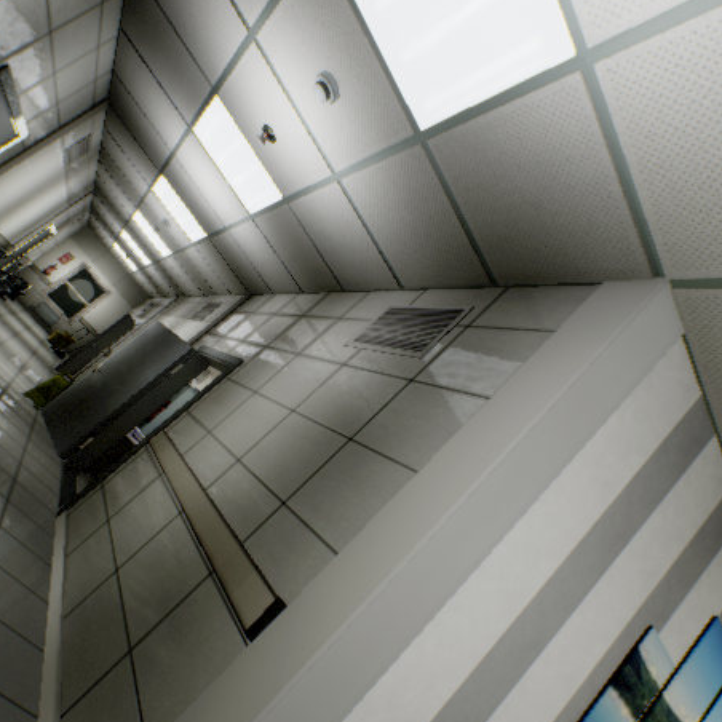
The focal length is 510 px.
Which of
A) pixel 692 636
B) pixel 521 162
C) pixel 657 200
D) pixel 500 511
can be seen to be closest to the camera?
pixel 500 511

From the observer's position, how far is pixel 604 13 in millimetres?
1849

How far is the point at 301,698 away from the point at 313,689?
5cm

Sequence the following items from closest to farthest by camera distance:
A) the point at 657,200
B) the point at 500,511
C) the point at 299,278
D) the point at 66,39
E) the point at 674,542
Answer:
the point at 500,511
the point at 657,200
the point at 674,542
the point at 66,39
the point at 299,278

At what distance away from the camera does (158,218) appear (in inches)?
337

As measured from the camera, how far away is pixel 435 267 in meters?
3.58

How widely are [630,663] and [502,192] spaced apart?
2.47 metres

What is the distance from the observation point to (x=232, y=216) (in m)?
5.86

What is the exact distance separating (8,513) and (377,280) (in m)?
3.35

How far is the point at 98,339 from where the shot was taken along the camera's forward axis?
37.3ft

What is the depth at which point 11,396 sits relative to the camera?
6.17 meters

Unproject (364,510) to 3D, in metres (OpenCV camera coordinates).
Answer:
(0.01, 0.65, 2.19)

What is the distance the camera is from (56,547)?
374 centimetres

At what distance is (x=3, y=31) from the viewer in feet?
11.5

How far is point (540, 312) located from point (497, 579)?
1.37 meters

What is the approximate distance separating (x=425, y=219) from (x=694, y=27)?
1.72m

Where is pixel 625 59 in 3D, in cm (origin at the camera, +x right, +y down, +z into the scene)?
(91, -103, 190)

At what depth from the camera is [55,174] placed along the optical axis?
7.93 m

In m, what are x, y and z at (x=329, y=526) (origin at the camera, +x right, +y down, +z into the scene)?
(-0.14, 0.74, 2.23)

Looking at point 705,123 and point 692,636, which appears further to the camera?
point 692,636

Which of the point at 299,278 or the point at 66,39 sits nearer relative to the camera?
the point at 66,39

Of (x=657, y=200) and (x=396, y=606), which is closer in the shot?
(x=396, y=606)

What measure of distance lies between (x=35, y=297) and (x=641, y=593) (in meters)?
18.4
